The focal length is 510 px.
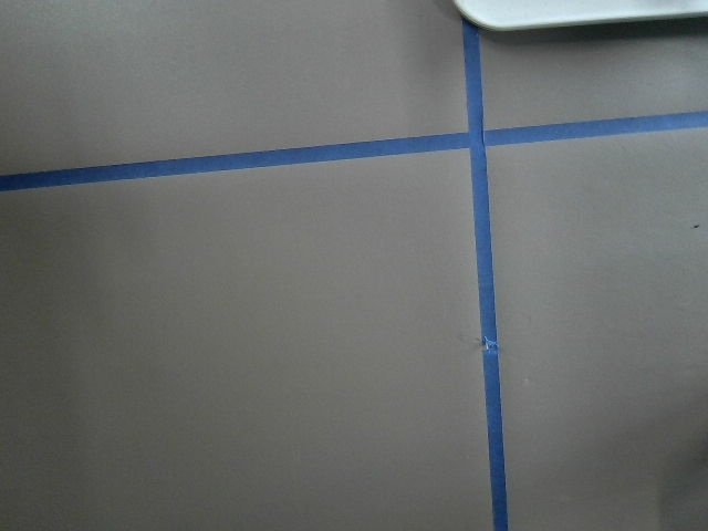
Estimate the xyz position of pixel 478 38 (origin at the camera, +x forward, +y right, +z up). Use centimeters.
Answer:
(31.9, 7.7, 14.3)

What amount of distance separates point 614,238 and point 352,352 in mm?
185

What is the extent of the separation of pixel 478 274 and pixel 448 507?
0.528ft

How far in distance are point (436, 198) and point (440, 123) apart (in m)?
0.047

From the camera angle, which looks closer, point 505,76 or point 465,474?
point 505,76

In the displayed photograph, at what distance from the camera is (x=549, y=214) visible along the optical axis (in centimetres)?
33.0

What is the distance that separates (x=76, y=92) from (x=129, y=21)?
0.056m

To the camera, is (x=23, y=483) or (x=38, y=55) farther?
(x=23, y=483)

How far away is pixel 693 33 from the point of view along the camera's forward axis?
316 millimetres

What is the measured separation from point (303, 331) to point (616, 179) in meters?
0.223

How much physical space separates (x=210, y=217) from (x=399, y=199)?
0.123 m

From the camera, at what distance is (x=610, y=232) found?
1.083ft

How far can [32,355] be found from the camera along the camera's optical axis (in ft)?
1.134

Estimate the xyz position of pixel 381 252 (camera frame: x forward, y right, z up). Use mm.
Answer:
(334, 17, 10)

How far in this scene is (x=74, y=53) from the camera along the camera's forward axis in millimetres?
325

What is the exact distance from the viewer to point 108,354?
0.345 meters

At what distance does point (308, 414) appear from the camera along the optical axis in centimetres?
34.7

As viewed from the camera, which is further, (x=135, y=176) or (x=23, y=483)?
(x=23, y=483)

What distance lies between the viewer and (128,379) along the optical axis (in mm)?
346

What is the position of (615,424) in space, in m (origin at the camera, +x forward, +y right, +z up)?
(0.344, 0.175, -0.104)

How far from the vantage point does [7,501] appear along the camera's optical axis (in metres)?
0.357
